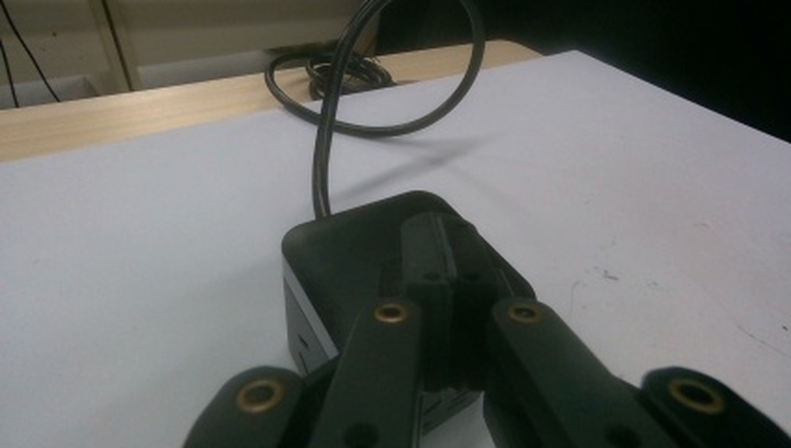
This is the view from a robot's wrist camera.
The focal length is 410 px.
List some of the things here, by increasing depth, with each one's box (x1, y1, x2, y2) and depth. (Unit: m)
black power adapter: [282, 192, 535, 433], 0.115 m
black cable: [265, 0, 485, 218], 0.185 m
black cable: [306, 52, 394, 99], 0.368 m

